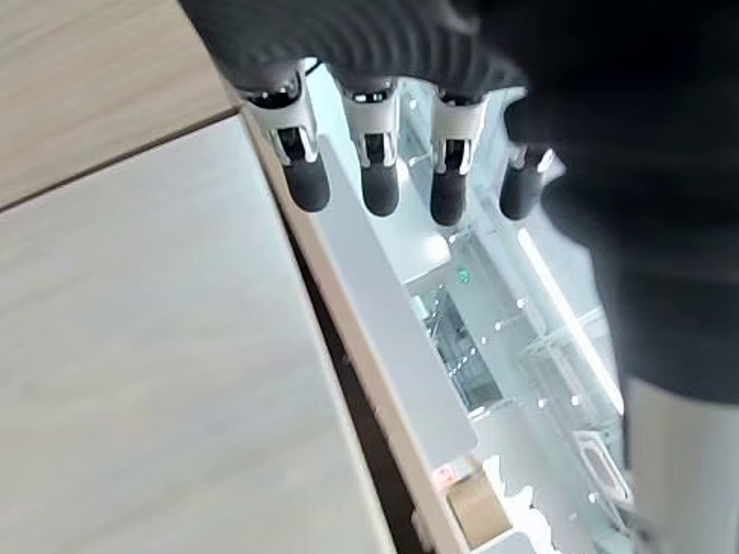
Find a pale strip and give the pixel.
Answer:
(383,316)

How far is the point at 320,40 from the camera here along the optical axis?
94 mm

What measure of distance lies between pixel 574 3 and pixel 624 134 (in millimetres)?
15

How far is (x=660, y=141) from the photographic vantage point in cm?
5.2

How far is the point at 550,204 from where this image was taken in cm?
7.2

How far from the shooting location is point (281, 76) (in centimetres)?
12.0

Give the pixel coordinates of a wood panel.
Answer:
(96,424)

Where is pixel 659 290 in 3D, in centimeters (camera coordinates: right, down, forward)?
(3.8, 0.2, 6.1)

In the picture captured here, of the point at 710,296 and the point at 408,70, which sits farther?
the point at 408,70

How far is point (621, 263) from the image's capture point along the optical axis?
0.063 meters

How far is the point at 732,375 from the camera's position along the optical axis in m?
0.060

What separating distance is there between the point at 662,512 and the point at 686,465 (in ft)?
0.044

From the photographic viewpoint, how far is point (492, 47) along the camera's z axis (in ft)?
0.223

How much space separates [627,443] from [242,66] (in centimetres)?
11.0

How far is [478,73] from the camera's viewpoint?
0.288 feet

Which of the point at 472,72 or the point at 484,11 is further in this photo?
the point at 472,72

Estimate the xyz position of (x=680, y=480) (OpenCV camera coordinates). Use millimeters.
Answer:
(49, 32, 71)

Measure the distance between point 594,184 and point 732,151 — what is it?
0.050 feet
